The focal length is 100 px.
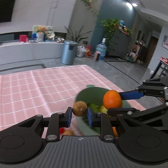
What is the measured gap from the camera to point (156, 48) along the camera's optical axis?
3068mm

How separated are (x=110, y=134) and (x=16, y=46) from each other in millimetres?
1606

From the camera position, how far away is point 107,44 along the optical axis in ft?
8.15

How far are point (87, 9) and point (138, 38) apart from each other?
3.31 meters

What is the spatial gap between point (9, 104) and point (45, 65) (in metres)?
1.24

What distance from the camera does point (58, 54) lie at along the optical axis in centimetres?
171.4

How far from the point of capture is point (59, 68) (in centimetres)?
54.4

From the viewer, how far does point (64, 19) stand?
157.0 cm

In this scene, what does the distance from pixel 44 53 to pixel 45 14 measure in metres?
0.76

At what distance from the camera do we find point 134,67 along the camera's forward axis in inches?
112.48

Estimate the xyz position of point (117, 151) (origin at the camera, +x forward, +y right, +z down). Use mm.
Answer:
(42, 20, 38)

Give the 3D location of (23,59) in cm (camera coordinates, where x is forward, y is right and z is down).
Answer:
(132.0, -98.6, -41.3)

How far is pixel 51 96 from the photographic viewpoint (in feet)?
1.14

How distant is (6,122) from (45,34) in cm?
171.4

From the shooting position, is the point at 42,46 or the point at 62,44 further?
the point at 62,44

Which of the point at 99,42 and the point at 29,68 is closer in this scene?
the point at 29,68

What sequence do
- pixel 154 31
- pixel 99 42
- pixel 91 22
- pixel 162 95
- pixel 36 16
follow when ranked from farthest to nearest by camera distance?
pixel 154 31, pixel 99 42, pixel 91 22, pixel 36 16, pixel 162 95

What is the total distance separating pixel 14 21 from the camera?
3.287 feet

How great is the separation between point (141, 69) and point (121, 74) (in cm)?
188.5

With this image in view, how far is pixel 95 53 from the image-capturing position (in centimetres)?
212.9

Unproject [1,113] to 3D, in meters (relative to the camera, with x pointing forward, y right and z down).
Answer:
(0.207, -0.255, 0.092)

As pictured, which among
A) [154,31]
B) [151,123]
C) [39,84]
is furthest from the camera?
[154,31]
